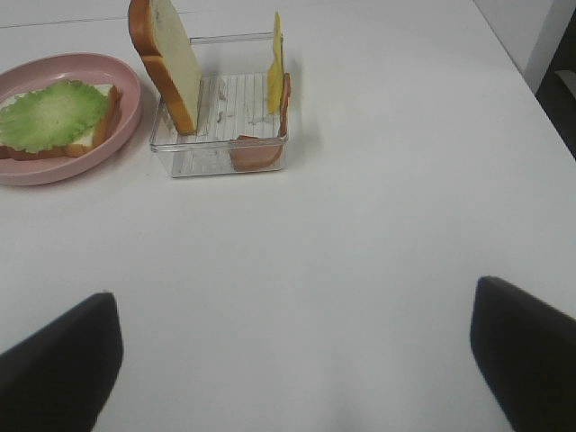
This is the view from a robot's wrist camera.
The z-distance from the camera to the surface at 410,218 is 16.1 inches.
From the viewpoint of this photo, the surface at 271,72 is 21.3 inches away.
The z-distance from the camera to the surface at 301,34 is 24.3 inches.
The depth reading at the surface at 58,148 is 18.3 inches.
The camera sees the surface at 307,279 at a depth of 14.8 inches.
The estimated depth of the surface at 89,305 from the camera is 4.2 inches.
